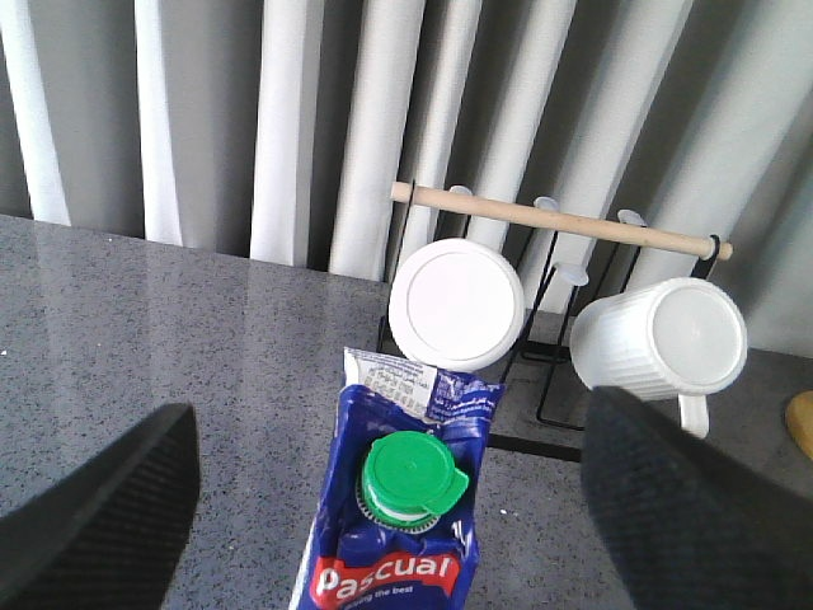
A puck slides from the white mug horizontally toward the right border of the image. Will it go over the image's central vertical line?
A) no
B) yes
A
If the robot shifts sideways to the camera's right, does it go toward or away from the white mug?
A) away from
B) toward
B
If both were identical tools, which would look smaller to this wrist camera, the green cap at pixel (413, 483) or the white mug?
A) the white mug
B) the green cap
A
In a nearest-first ordering of the green cap at pixel (413, 483) and the white mug by distance from the camera, would placing the white mug second be correct or wrong?
A) wrong
B) correct
B
